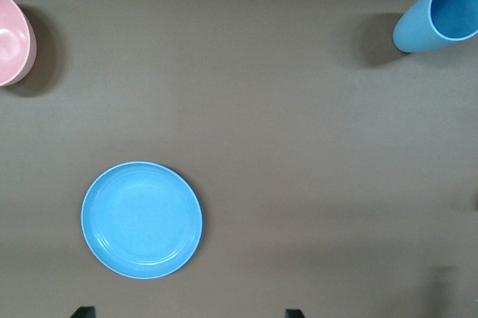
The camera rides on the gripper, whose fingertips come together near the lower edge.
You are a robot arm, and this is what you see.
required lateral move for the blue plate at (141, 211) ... Left
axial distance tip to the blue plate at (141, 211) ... 380 mm
